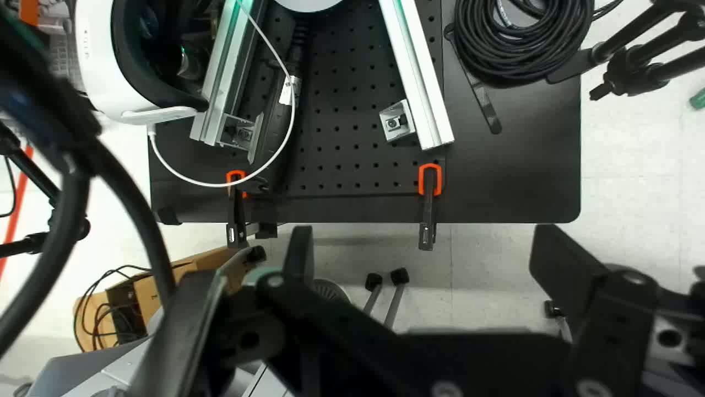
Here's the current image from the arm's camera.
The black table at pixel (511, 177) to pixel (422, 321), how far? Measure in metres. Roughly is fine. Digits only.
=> 0.94
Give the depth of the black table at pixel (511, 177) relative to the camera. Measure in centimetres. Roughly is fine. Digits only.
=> 51
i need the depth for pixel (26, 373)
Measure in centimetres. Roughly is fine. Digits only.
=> 175
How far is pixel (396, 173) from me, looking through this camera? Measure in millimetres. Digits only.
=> 533
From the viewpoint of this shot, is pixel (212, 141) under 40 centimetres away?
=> No.
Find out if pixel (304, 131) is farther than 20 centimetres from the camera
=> Yes.
